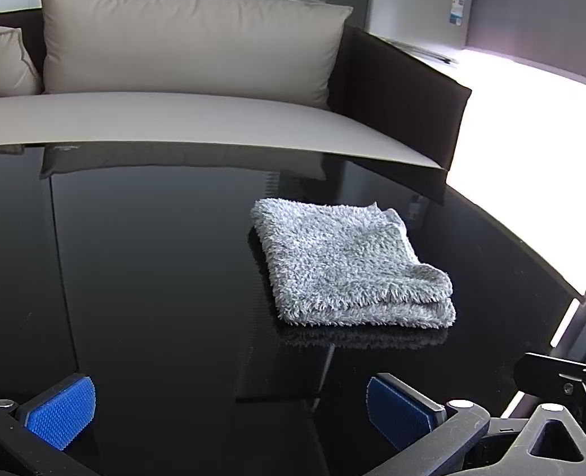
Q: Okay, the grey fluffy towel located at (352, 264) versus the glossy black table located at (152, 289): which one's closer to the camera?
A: The glossy black table is nearer the lens.
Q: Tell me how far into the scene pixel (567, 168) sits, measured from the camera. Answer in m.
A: The depth is 1.148 m.
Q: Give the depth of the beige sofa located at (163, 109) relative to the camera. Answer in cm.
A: Somewhere near 95.0 cm.
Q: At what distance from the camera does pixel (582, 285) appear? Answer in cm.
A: Roughly 40.4 cm.
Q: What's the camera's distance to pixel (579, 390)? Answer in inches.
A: Around 5.2 in.
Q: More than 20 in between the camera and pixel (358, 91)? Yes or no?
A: Yes.
